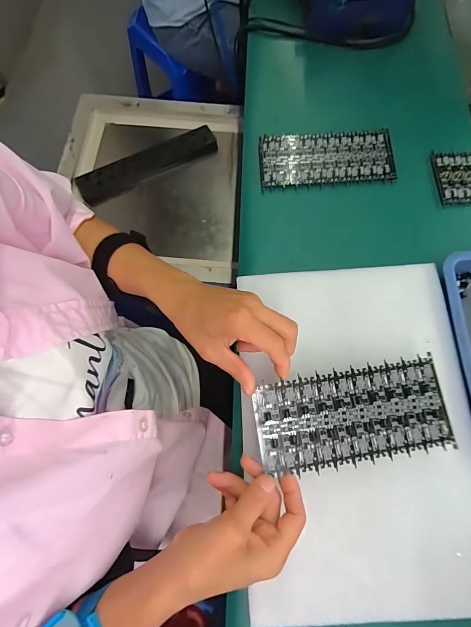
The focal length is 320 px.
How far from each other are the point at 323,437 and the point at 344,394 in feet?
0.133

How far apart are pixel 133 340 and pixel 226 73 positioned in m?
0.841

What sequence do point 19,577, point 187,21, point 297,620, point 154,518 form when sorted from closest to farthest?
point 19,577
point 297,620
point 154,518
point 187,21

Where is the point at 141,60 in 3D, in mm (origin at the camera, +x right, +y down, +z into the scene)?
(-289, -787, 1048)

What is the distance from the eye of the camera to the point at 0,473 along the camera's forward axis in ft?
0.621

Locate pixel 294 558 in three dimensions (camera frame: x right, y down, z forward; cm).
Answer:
(5.2, 21.6, 27.6)

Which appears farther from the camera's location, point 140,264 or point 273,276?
point 273,276

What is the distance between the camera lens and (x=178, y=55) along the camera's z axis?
91.3 centimetres

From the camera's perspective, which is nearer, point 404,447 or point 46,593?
point 46,593

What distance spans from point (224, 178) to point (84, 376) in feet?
1.783

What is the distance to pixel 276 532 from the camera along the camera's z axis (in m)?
0.229

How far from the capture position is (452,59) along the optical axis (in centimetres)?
51.1

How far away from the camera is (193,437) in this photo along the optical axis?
1.314 ft

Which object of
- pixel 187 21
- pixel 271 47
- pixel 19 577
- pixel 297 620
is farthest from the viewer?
pixel 187 21

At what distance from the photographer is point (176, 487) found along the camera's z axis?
38.5cm

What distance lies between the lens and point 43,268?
0.801 ft

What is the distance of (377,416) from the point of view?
26.7 cm

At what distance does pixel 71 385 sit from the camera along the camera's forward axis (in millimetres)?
237

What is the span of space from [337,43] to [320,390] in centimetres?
53.4

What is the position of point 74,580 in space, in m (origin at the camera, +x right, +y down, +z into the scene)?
(-0.113, 0.188, 0.227)

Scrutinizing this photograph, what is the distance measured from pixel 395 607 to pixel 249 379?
0.735 feet

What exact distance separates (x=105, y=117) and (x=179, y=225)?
0.330 m

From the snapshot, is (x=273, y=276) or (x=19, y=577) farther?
(x=273, y=276)
